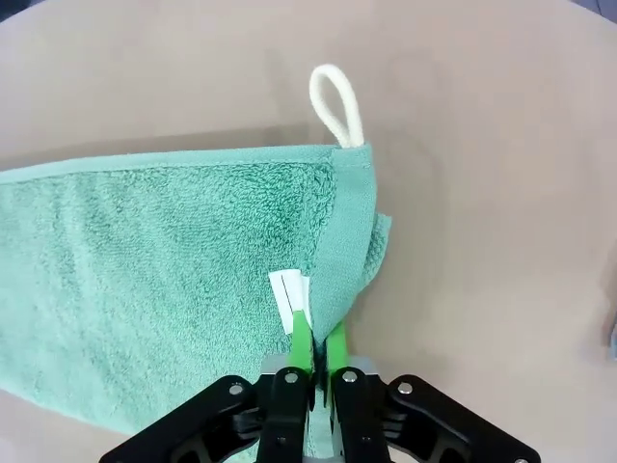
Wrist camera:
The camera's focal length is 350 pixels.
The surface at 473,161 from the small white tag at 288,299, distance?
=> 10.9 centimeters
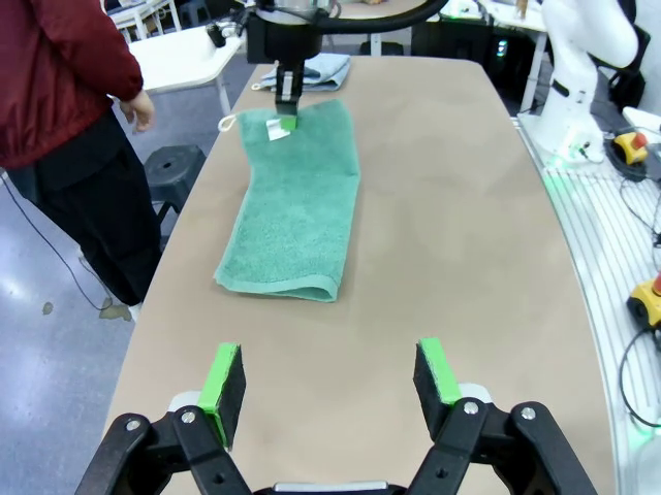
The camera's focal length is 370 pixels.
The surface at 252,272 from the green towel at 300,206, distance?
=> 13.0 centimeters
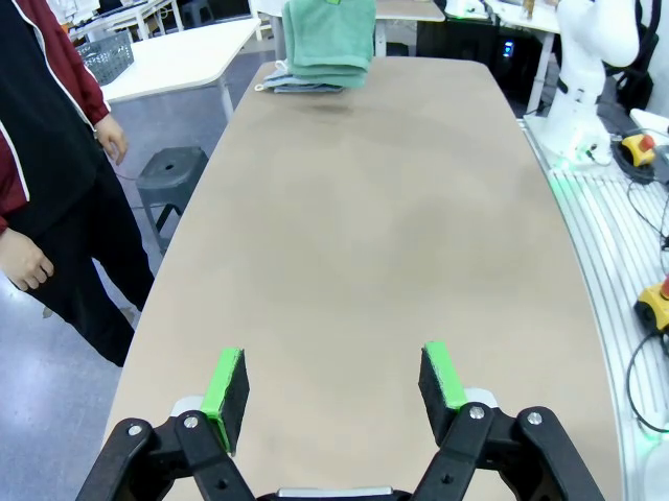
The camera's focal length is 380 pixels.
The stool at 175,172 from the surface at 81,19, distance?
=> 318.8 centimeters
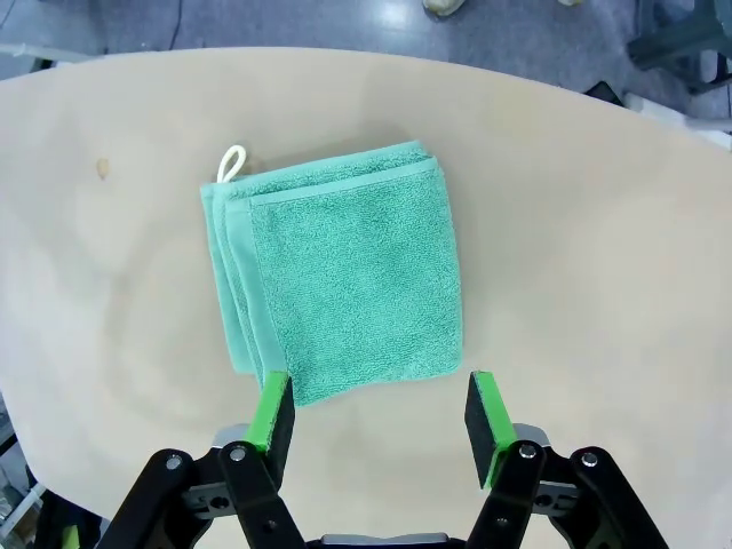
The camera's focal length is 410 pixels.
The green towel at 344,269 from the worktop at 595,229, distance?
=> 19.9 centimeters
